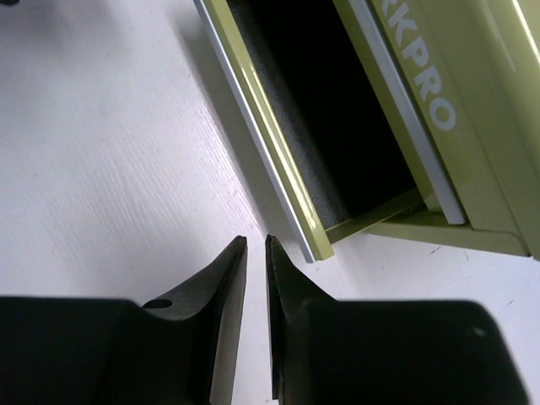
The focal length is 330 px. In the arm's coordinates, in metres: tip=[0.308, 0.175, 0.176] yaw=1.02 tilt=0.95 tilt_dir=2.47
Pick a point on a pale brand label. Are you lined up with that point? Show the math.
Pale brand label: at (428, 82)
Where the gripper would land if lowered straight down: (232, 234)
Error right in the picture ≈ 0.087 m
Error up in the picture ≈ 0.083 m
Picture right, in the arm's axes = (cos(yaw), sin(yaw)) = (cos(1.02), sin(1.02)) = (0.523, 0.852)
Picture up, in the arm's axes = (-sin(yaw), cos(yaw)) = (-0.852, 0.523)
Move = error right × picture right + error up × picture up = 0.087 × (0.523, 0.852) + 0.083 × (-0.852, 0.523) = (-0.025, 0.118) m
New position = tip + move = (0.308, 0.175) + (-0.025, 0.118) = (0.283, 0.293) m
Distance to move = √((-0.025)² + 0.118²) = 0.121 m
Lined up (within 0.02 m)? 0.121 ≥ 0.02, so no
